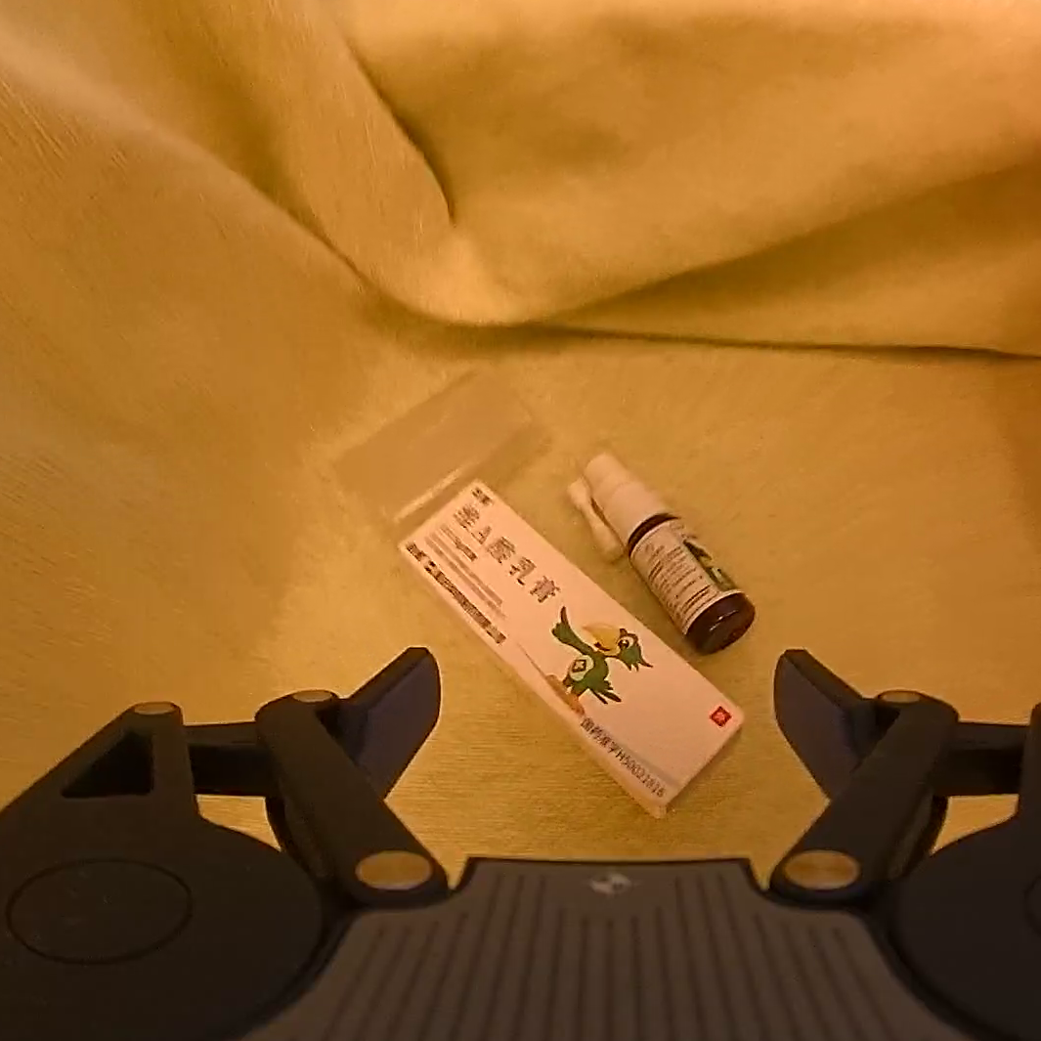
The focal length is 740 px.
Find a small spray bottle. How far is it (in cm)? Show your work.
Location: (629, 519)
Edges: (638, 573), (686, 528)
Size in the image = √((686 − 638)² + (573 − 528)²) = 66 px
Physical size ≈ 2.2 cm
Depth = focal length × physical size / size in the image = 740 × 2.2 / 66 = 24.7 cm
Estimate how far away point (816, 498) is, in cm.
26.6
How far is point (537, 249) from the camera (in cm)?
29.3
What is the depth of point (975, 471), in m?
0.266
